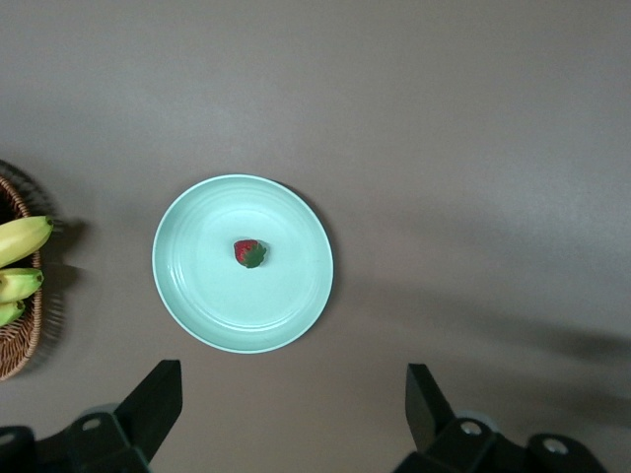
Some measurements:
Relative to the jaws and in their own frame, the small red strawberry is 6.1 cm left, 3.0 cm up and 23.9 cm forward.
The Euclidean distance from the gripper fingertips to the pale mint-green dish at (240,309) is 28.8 cm.
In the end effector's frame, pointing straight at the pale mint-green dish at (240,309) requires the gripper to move down.
